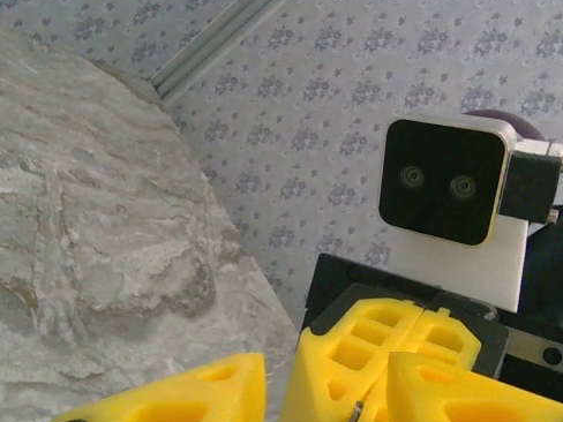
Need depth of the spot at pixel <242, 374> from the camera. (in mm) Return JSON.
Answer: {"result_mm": 80}
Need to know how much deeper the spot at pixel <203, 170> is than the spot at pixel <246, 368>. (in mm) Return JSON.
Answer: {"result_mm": 766}
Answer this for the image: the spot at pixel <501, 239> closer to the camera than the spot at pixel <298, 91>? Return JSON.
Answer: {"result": true}
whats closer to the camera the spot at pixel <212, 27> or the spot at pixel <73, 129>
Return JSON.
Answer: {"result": "spot at pixel <73, 129>"}
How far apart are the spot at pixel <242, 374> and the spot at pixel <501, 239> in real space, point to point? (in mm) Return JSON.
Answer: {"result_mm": 113}
